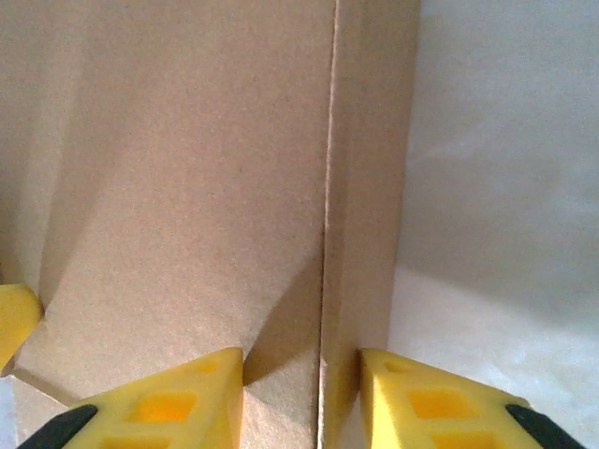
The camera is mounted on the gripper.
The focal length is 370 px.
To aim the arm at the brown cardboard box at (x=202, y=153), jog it 1.1 inches left and 1.9 inches up.
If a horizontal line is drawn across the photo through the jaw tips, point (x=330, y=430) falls below it.
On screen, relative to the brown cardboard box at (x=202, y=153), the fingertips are lower.
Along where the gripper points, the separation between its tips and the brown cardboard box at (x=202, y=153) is 1.2 inches.
